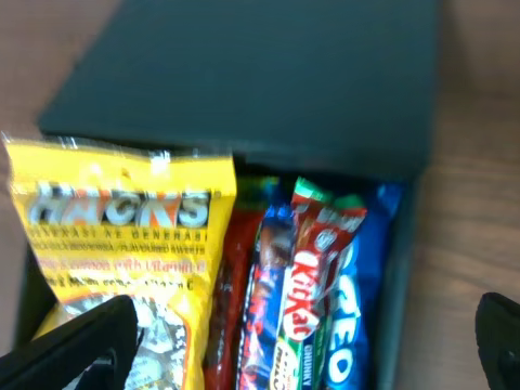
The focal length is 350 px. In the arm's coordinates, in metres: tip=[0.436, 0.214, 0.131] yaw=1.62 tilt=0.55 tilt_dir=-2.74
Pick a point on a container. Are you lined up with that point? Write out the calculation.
Container: at (288, 81)
Spot straight below the gripper: (337, 277)
Offset right in the image ≈ -0.022 m
Offset up in the image ≈ 0.098 m
Image right, in the arm's axes = (cos(yaw), sin(yaw)) = (cos(1.62), sin(1.62)) = (-0.049, 0.999)
Image up, in the arm's axes = (-sin(yaw), cos(yaw)) = (-0.999, -0.049)
Move = offset right × image right + offset up × image up = -0.022 × (-0.049, 0.999) + 0.098 × (-0.999, -0.049) = (-0.097, -0.027) m
New position = tip + move = (0.436, 0.214) + (-0.097, -0.027) = (0.339, 0.187) m
Distance to move = √((-0.097)² + (-0.027)²) = 0.101 m
Lined up (within 0.02 m)? 0.101 ≥ 0.02, so no
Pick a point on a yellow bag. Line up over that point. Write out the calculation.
Yellow bag: at (125, 210)
Spot straight below the gripper: (337, 277)
Offset right in the image ≈ -0.099 m
Offset up in the image ≈ 0.033 m
Image right, in the arm's axes = (cos(yaw), sin(yaw)) = (cos(1.62), sin(1.62)) = (-0.049, 0.999)
Image up, in the arm's axes = (-sin(yaw), cos(yaw)) = (-0.999, -0.049)
Move = offset right × image right + offset up × image up = -0.099 × (-0.049, 0.999) + 0.033 × (-0.999, -0.049) = (-0.028, -0.101) m
New position = tip + move = (0.436, 0.214) + (-0.028, -0.101) = (0.408, 0.113) m
Distance to move = √((-0.028)² + (-0.101)²) = 0.105 m
Lined up already (within 0.02 m)? 0.105 ≥ 0.02, so no
